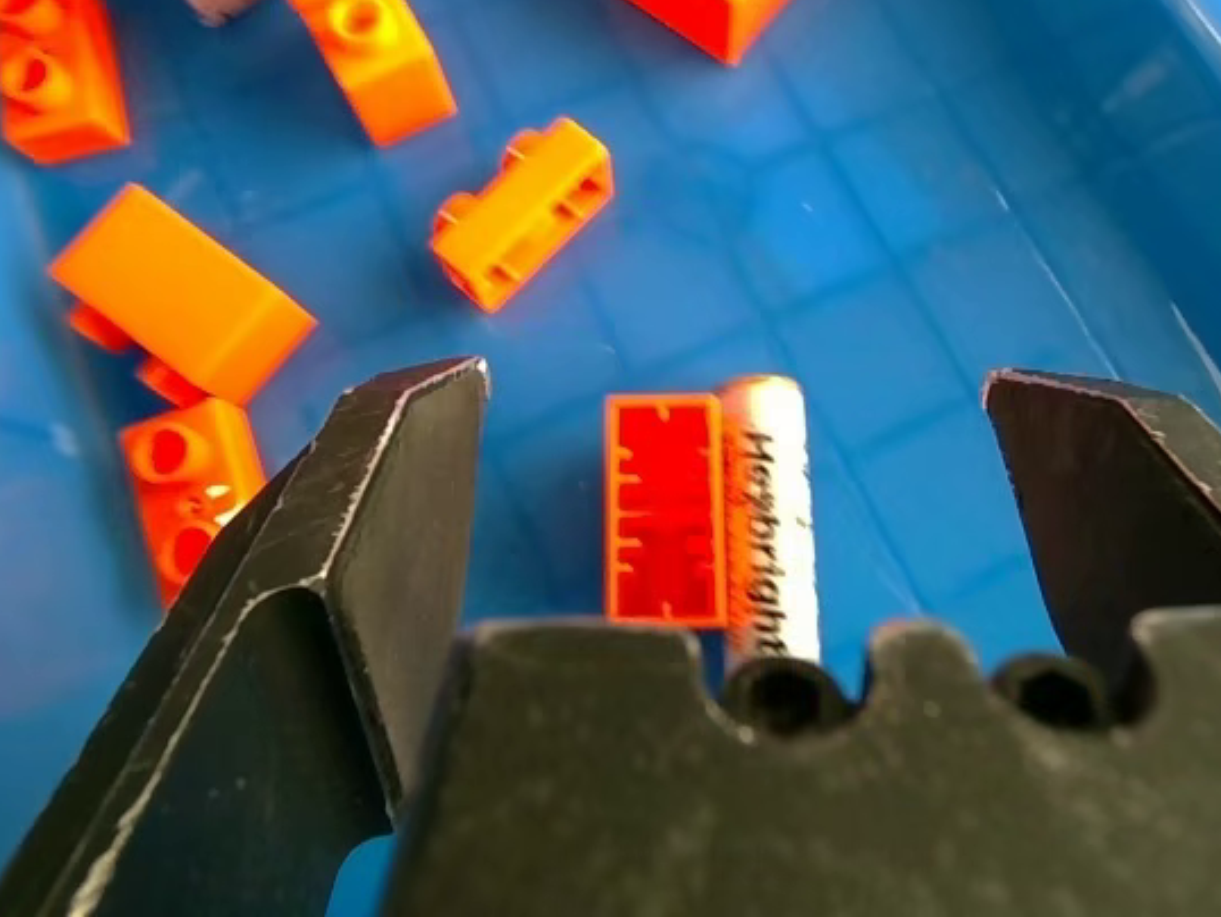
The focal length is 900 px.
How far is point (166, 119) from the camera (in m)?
0.159
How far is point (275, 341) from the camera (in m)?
0.140
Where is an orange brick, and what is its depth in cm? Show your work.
Position in the image: (155, 282)
Endpoints: (80, 234), (267, 378)
Size in the image = sqrt((267 - 80)^2 + (378 - 234)^2) = 236 px
Actual size: about 3.5 cm
Distance from the camera = focal length * actual size / size in the image = 900 * 3.5 / 236 = 13.3 cm
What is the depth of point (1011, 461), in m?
0.103
